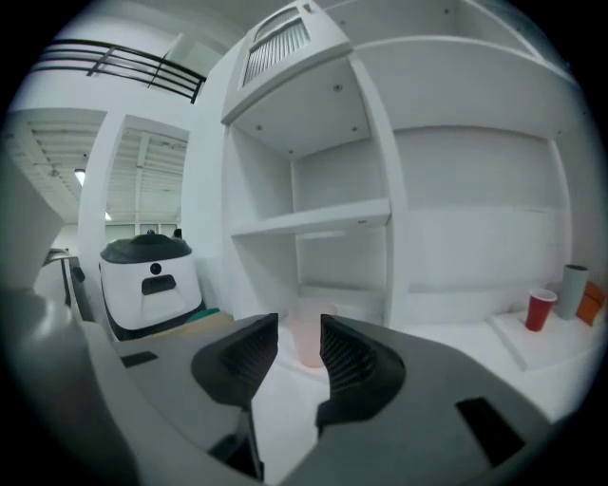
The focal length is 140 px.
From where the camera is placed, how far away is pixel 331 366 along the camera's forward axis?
0.089 meters

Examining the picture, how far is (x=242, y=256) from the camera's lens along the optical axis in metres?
0.273

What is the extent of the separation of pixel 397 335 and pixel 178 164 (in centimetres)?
315.9

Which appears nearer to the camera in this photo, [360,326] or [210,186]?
[360,326]

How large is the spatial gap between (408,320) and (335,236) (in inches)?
12.20

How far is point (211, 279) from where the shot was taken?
2.744 feet

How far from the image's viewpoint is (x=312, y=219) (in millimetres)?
161

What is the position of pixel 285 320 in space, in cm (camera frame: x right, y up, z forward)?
(-4.6, -20.5, 35.8)

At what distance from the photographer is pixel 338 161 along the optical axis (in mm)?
366

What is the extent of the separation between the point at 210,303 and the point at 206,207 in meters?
0.674

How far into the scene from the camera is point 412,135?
265mm

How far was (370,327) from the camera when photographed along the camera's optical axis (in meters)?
0.082

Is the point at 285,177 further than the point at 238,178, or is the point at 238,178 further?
the point at 285,177

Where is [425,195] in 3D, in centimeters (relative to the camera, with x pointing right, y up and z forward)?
(29.8, 12.0, 27.5)

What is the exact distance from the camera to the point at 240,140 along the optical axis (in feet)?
0.859

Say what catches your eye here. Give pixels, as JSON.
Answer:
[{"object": "cup", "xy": [306, 345]}]

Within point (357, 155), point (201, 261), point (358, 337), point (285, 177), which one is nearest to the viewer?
point (358, 337)

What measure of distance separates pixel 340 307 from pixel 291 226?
316 millimetres
